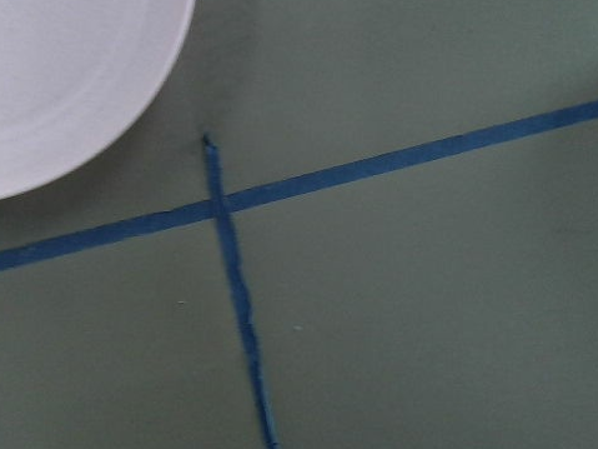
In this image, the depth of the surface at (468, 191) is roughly 0.335 metres.
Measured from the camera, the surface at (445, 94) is 0.332 metres away.
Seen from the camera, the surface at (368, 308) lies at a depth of 0.324 metres.
